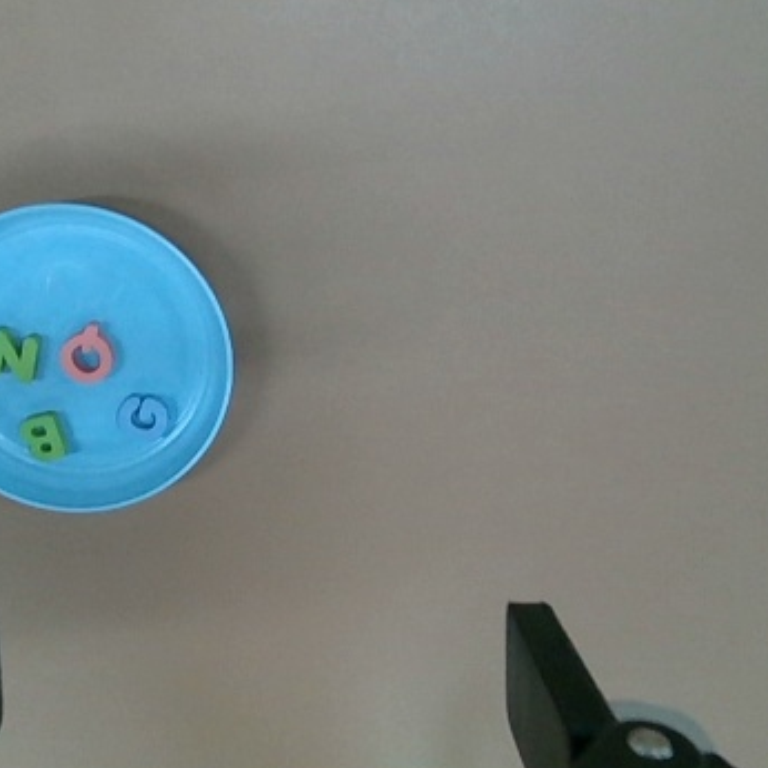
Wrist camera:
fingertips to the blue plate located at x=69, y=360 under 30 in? Yes
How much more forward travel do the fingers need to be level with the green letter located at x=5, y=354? 14.6 in
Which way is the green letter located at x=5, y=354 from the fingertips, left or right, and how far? 6.9 in to the left
